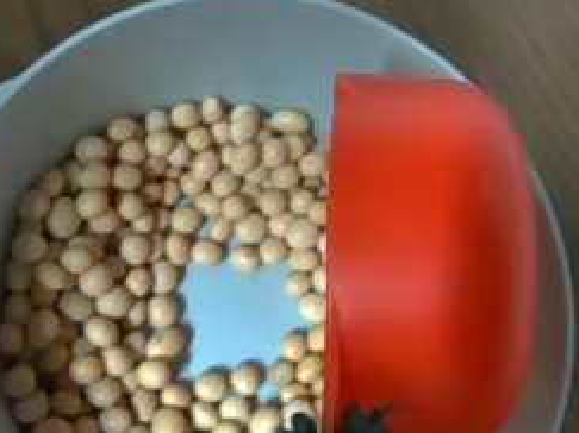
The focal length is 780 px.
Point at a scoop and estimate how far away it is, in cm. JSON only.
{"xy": [430, 198], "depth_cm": 10.4}
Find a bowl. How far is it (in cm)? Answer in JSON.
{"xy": [256, 48], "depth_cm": 16.3}
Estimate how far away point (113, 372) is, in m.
0.159
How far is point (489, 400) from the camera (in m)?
0.105
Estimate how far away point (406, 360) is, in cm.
10.1
